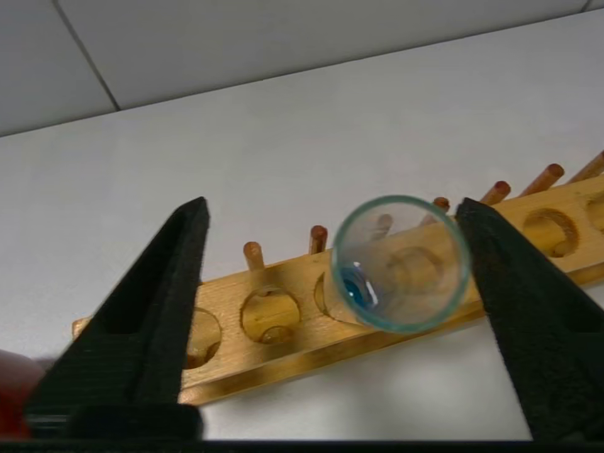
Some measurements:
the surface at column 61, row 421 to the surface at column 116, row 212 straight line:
235 mm.
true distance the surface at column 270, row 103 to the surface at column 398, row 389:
221 mm.
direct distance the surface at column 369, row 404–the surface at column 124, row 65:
274 mm.
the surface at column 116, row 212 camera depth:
274 mm.
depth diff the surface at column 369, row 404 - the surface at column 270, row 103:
-90 mm.
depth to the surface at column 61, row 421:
60 mm.
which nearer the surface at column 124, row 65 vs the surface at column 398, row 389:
The surface at column 398, row 389.
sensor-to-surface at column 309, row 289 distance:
157 mm.
